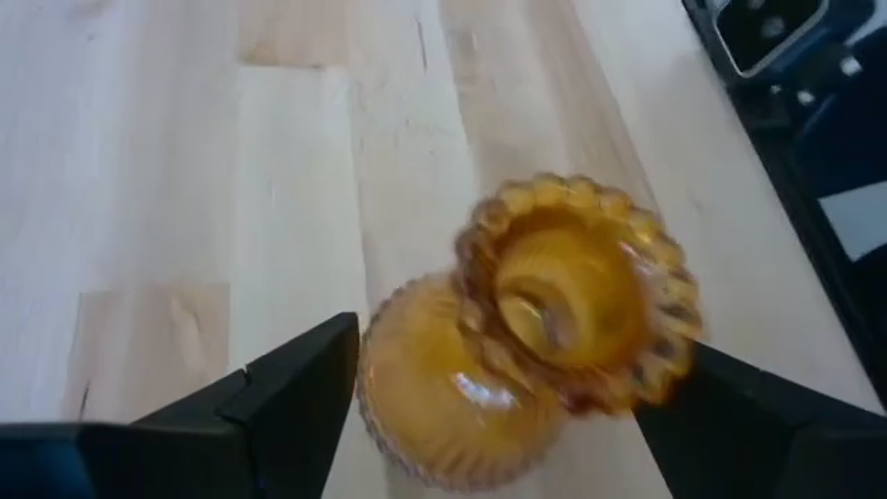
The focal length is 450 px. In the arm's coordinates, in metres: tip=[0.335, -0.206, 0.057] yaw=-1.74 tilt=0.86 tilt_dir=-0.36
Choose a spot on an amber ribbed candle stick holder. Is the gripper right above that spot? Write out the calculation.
Amber ribbed candle stick holder: pixel (556, 319)
Where the gripper would land: (488, 332)
Offset right in the image ~ 0.000 m
Offset up in the image ~ -0.010 m (measured in the arm's xy plane; from this camera angle, the point appears above the landing spot)
Image right, in the arm's axes = (cos(yaw), sin(yaw)) = (cos(-1.74), sin(-1.74)) = (-0.168, -0.986)
Image up, in the arm's axes = (-sin(yaw), cos(yaw)) = (0.986, -0.168)
Move = offset right * image right + offset up * image up = 0.000 * (-0.168, -0.986) + (-0.010) * (0.986, -0.168) = (-0.010, 0.002) m
New position = tip + move = (0.335, -0.206) + (-0.010, 0.002) = (0.325, -0.204) m
Distance to move = sqrt((-0.010)**2 + 0.002**2) = 0.010 m
Lined up (within 0.02 m)? 0.010 < 0.02, so yes
